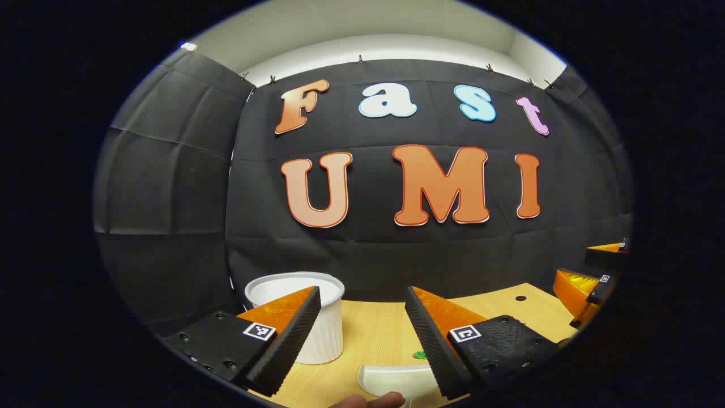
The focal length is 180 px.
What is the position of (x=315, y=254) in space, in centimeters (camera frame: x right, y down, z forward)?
(-15.9, 18.8, 59.1)

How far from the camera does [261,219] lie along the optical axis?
61.4 cm

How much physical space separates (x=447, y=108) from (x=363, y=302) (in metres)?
0.873

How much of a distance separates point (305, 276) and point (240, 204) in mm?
470

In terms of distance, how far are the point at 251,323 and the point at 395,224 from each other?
514 mm

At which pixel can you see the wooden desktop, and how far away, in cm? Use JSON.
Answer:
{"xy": [379, 334], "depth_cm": 38.9}

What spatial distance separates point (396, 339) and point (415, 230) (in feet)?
1.253

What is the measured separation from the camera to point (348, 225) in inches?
22.49

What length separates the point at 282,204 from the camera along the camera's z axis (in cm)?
61.6

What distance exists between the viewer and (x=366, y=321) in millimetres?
463

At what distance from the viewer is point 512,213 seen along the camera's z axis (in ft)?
1.617

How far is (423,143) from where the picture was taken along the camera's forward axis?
54.0cm

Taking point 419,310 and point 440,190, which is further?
point 440,190

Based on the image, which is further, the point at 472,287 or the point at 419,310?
the point at 472,287

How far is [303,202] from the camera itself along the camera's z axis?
59.6cm

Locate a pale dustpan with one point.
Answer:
[396,378]

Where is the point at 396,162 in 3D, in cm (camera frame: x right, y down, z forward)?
(11.1, -15.6, 55.3)

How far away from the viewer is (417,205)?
53.5 centimetres

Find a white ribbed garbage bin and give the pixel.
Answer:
[323, 334]
